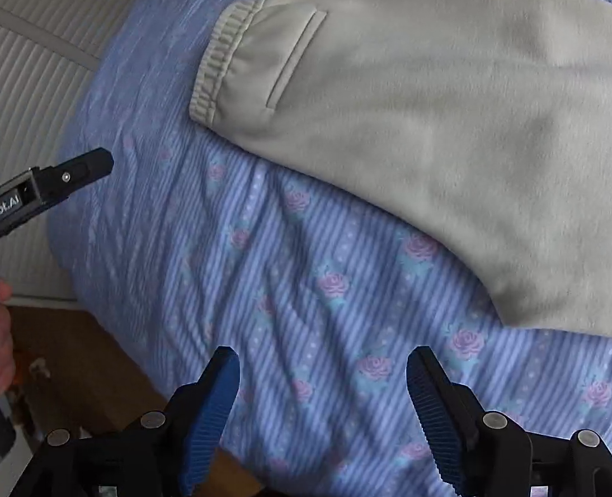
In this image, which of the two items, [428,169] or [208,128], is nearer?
[428,169]

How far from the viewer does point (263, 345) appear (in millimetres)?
265

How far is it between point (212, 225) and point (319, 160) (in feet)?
0.390

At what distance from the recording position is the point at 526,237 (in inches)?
6.86

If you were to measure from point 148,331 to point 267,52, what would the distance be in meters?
0.307

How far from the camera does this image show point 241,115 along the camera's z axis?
293 mm

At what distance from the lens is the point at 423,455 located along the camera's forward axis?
7.46 inches

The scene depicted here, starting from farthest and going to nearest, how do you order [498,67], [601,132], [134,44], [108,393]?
[108,393]
[134,44]
[498,67]
[601,132]

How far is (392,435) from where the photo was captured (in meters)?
0.200

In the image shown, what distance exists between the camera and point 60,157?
1.870 feet

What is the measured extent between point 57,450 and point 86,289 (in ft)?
1.585

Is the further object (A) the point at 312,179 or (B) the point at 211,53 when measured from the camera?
(B) the point at 211,53

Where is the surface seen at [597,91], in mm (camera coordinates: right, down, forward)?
(194, -109, 152)

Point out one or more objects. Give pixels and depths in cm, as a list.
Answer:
- bed [306,266]: 25.0 cm
- pants [485,126]: 19.3 cm

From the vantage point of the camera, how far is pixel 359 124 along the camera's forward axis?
0.235 metres

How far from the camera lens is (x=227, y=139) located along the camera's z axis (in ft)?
1.002

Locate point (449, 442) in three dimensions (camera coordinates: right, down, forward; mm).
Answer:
(35, 48, 71)

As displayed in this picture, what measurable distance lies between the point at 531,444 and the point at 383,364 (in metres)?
0.158
